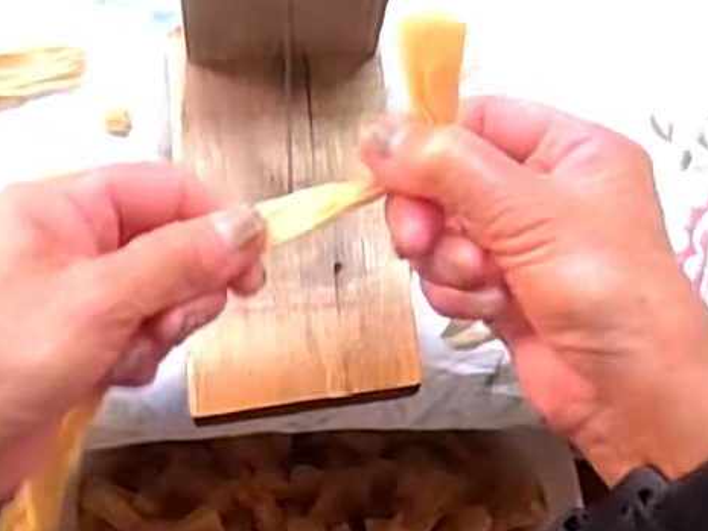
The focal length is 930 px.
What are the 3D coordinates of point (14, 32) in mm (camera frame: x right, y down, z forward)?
(-137, -92, 380)

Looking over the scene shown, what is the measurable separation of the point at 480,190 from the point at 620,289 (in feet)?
0.146

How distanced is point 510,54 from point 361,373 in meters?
0.153

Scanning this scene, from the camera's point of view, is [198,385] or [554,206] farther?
[198,385]

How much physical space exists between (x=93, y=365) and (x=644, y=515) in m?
0.150

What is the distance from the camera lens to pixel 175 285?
0.251 metres

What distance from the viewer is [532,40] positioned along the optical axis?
0.402m

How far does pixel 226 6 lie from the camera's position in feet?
1.135

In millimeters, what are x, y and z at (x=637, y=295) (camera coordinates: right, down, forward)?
(72, 9, 242)

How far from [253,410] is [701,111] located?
0.220 metres

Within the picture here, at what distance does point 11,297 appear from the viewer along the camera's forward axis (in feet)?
0.735

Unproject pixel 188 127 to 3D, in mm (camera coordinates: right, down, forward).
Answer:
(-65, -53, 369)

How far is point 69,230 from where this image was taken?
0.247m

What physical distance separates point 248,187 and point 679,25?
0.194 metres

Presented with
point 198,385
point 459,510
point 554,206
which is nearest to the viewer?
point 554,206

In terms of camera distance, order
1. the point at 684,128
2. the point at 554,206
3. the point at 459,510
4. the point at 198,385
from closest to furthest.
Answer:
the point at 554,206, the point at 198,385, the point at 684,128, the point at 459,510

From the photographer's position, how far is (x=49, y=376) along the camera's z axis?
0.222 meters

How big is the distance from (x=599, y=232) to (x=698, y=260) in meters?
0.136

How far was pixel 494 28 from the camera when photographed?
0.403 metres

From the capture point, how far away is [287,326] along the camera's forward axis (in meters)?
0.341

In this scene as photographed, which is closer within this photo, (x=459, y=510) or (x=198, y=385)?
(x=198, y=385)

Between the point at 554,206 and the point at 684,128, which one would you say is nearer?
the point at 554,206

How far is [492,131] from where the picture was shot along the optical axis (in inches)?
11.37
